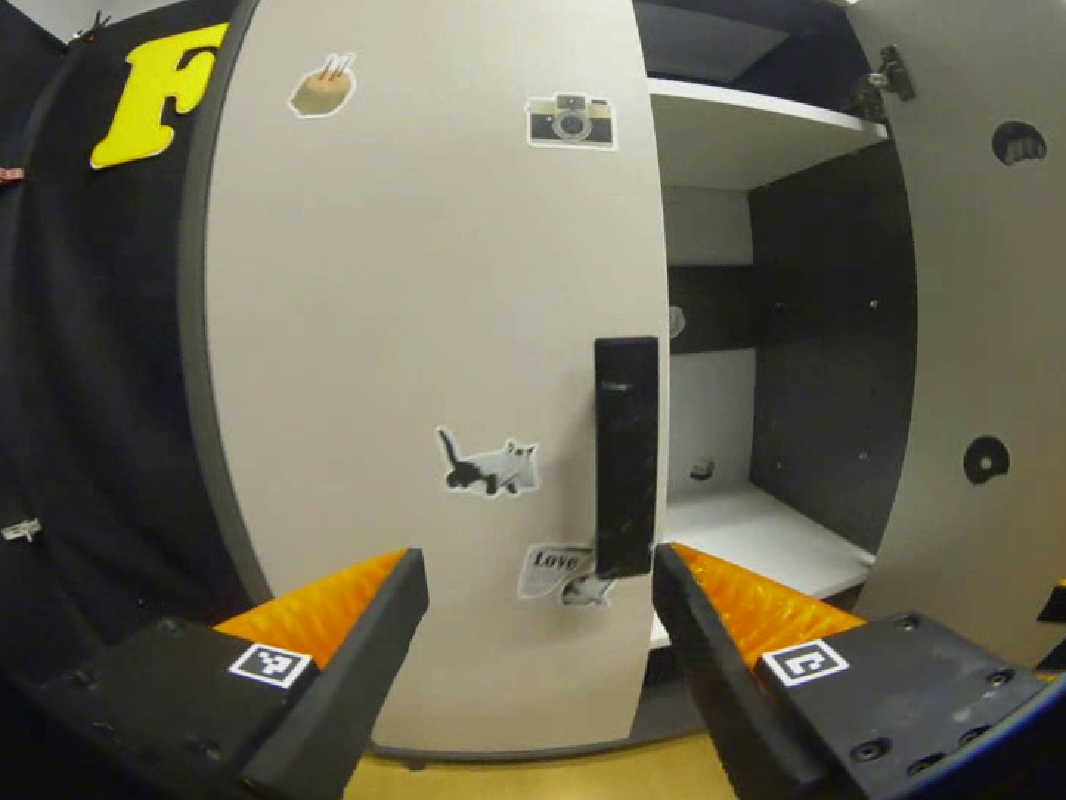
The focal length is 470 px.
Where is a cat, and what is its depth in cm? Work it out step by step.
Location: (504, 471)
Edge pixels: (446, 459), (538, 474)
Size in the image = sqrt((538 - 446)^2 + (474 - 459)^2) = 93 px
Real size: about 5.0 cm
Distance = focal length * real size / size in the image = 470 * 5.0 / 93 = 25.3 cm
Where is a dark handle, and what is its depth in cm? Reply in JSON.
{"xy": [622, 353], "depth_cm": 20.6}
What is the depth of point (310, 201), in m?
0.221
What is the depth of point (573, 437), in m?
0.243
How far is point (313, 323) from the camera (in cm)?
22.5
